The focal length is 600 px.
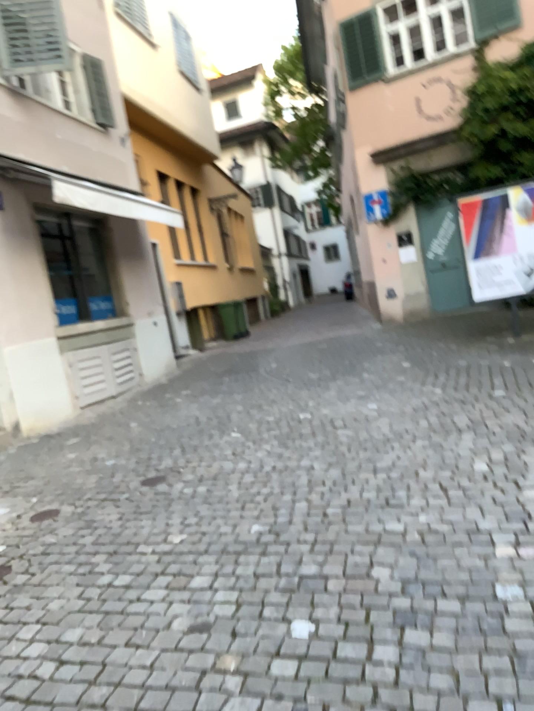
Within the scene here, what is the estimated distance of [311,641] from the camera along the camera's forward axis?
2207 mm

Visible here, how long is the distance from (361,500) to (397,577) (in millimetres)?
890

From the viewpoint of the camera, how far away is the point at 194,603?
258 cm

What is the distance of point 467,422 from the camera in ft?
15.0

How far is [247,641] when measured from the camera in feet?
7.40

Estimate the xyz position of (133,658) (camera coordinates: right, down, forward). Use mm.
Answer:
(-496, 1167, 2252)

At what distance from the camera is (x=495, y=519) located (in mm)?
3000

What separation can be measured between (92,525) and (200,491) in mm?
710

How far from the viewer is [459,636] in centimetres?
215

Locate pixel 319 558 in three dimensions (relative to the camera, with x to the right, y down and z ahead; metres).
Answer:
(0.26, 1.00, 2.83)

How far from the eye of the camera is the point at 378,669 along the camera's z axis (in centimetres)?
202

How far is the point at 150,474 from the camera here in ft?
14.6

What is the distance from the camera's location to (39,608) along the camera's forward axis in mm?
2732

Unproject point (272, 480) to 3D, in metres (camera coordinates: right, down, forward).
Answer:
(0.05, 0.89, 3.99)

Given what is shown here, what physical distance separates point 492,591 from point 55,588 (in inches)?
78.5
